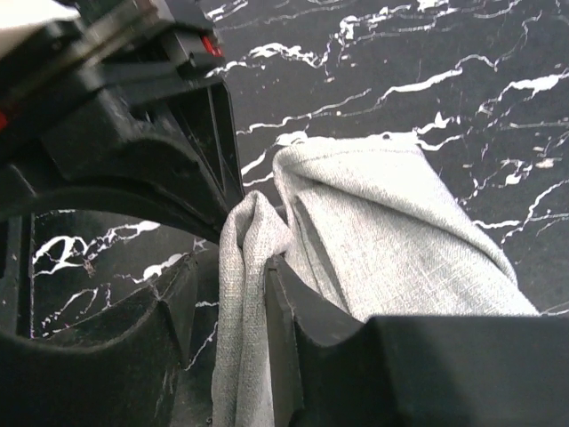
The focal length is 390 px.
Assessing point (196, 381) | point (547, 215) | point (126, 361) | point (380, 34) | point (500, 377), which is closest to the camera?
point (500, 377)

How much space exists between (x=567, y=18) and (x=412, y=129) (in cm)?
15.6

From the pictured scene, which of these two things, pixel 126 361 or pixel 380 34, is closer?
pixel 126 361

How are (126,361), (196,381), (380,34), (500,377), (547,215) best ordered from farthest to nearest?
1. (380,34)
2. (547,215)
3. (196,381)
4. (126,361)
5. (500,377)

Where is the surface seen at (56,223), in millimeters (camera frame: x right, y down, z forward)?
(-153, 7, 244)

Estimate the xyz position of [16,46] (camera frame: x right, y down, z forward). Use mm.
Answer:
(-54, -34, 72)

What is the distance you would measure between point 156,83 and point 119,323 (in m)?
0.064

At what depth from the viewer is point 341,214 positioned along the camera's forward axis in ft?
0.649

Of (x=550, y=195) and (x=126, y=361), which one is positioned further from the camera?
(x=550, y=195)

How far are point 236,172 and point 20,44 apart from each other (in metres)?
0.114

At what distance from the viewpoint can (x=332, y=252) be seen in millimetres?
189

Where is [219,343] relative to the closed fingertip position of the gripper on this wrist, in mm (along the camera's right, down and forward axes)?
(-4, 33, 3)

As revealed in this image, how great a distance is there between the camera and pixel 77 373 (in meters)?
0.045

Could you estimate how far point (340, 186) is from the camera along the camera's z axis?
7.66 inches

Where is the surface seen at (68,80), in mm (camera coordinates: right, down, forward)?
(-46, -28, 78)

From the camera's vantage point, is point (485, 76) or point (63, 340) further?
point (485, 76)

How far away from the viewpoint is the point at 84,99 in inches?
3.12

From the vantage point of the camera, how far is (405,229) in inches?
7.63

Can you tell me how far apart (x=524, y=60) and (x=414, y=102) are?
0.082 m

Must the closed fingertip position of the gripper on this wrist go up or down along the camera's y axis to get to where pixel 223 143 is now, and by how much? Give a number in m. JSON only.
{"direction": "up", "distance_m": 0.051}

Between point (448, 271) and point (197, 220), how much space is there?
0.116m

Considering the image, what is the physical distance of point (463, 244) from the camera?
0.608 feet

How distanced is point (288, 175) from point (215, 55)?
7.4 cm

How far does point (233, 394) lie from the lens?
15.6 cm

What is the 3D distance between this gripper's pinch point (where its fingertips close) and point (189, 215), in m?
0.025

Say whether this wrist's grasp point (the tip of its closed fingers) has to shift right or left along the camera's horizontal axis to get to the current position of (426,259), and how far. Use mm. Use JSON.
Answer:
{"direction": "right", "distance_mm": 88}

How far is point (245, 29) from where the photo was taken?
1.132ft
